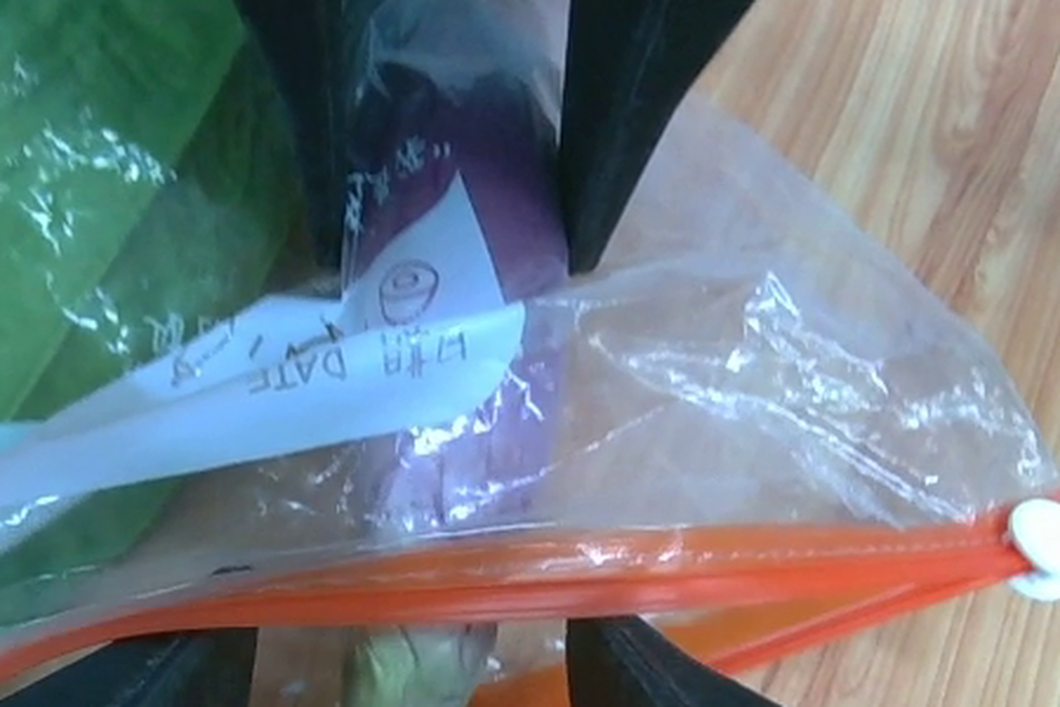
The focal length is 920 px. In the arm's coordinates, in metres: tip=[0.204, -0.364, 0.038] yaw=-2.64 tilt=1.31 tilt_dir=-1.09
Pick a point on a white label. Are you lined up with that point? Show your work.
White label: at (297, 375)
Going straight down, the gripper lands at: (410, 598)
Gap right in the image ≈ -0.019 m
Gap up in the image ≈ 0.017 m
Image right, in the arm's axes = (cos(yaw), sin(yaw)) = (cos(-2.64), sin(-2.64)) = (-0.877, -0.481)
Image up, in the arm's axes = (-sin(yaw), cos(yaw)) = (0.481, -0.877)
Move = gap right × image right + gap up × image up = -0.019 × (-0.877, -0.481) + 0.017 × (0.481, -0.877) = (0.025, -0.006) m
New position = tip + move = (0.204, -0.364) + (0.025, -0.006) = (0.229, -0.370) m
Distance to move = √(0.025² + (-0.006)²) = 0.026 m
Lined up (within 0.02 m)? 0.026 ≥ 0.02, so no
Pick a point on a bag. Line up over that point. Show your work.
Bag: at (15, 394)
Going straight down, the gripper lands at: (410, 598)
Gap right in the image ≈ -0.061 m
Gap up in the image ≈ 0.022 m
Image right, in the arm's axes = (cos(yaw), sin(yaw)) = (cos(-2.64), sin(-2.64)) = (-0.877, -0.481)
Image up, in the arm's axes = (-sin(yaw), cos(yaw)) = (0.481, -0.877)
Move = gap right × image right + gap up × image up = -0.061 × (-0.877, -0.481) + 0.022 × (0.481, -0.877) = (0.064, 0.010) m
New position = tip + move = (0.204, -0.364) + (0.064, 0.010) = (0.268, -0.354) m
Distance to move = √(0.064² + 0.010²) = 0.065 m
Lined up before moving (within 0.02 m)? 0.065 ≥ 0.02, so no
